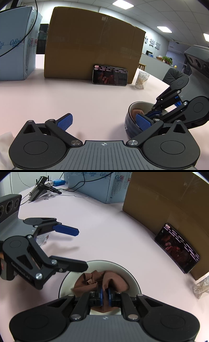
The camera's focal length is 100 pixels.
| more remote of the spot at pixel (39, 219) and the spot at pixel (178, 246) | the spot at pixel (178, 246) |
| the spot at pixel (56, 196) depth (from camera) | 43.1 centimeters |
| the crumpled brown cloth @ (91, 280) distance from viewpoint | 15.0 centimeters |
